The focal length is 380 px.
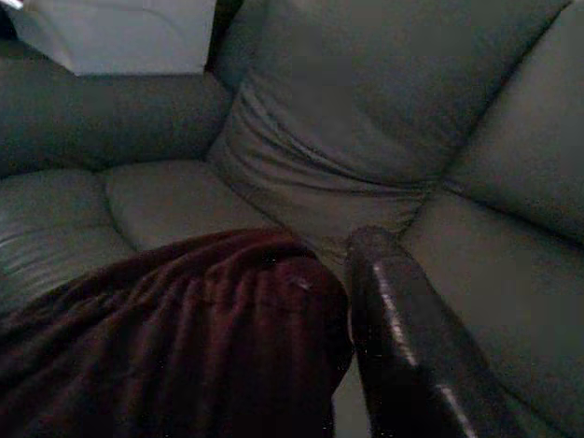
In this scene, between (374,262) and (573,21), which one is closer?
(374,262)

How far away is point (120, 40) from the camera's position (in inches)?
26.62

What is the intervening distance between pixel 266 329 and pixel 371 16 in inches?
25.11

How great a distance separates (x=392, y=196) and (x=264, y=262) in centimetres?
58.9

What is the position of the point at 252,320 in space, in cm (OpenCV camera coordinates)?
(-0.8, 1.9, 7.2)

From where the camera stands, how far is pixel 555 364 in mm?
512

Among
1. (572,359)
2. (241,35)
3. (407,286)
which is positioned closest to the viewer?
(407,286)

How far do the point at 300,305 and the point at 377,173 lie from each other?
0.583 m

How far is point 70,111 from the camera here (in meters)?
0.615

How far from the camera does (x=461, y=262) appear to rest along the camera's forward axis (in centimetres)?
59.8

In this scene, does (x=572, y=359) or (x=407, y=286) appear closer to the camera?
(x=407, y=286)

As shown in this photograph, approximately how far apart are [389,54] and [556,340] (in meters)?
0.482

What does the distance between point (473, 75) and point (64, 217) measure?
65.5cm

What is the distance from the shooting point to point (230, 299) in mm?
77

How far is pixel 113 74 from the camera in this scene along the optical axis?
0.689 meters

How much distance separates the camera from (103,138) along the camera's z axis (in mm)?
659

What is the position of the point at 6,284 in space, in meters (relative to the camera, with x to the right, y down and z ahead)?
(-0.359, 0.082, 0.469)

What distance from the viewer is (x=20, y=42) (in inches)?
27.61

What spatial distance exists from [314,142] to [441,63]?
23.2 cm

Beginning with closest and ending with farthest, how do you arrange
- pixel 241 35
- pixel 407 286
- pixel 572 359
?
pixel 407 286, pixel 572 359, pixel 241 35

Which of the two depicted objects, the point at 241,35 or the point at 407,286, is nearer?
the point at 407,286

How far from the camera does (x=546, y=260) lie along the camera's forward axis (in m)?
0.555

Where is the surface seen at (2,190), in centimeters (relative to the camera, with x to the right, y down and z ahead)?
(-43.6, -4.4, 55.9)
